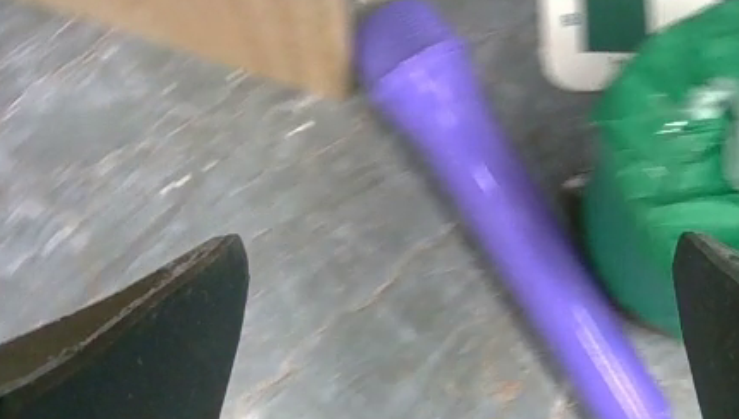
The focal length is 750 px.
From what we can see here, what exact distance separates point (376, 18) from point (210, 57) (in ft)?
0.283

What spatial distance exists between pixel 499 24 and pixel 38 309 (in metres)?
0.247

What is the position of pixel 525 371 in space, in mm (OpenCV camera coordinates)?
(71, 73, 334)

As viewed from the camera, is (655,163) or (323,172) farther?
(323,172)

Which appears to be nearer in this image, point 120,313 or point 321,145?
point 120,313

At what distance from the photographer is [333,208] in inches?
13.74

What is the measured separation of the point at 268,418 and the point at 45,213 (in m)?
0.135

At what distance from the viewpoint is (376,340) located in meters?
0.338

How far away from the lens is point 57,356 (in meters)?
0.093

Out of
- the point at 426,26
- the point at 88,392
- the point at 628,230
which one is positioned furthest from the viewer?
the point at 426,26

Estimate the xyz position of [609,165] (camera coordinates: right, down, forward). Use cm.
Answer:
(8.3, -1.5, 24.7)

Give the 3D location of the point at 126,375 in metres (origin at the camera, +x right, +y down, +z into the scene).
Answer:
(-0.030, 0.021, 0.101)

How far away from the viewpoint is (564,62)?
35.8cm

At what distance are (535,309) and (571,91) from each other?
0.370 ft

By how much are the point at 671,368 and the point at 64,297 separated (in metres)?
0.273

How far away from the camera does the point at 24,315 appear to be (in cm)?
34.4

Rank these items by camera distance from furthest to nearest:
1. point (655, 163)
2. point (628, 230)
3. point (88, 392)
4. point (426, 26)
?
point (426, 26) > point (628, 230) > point (655, 163) > point (88, 392)

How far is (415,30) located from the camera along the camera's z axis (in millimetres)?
317

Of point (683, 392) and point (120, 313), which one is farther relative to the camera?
point (683, 392)

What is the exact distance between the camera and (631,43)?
1.178ft

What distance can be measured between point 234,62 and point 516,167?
5.52 inches

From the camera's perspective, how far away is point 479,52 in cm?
36.1

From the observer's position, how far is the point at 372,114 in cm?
35.7
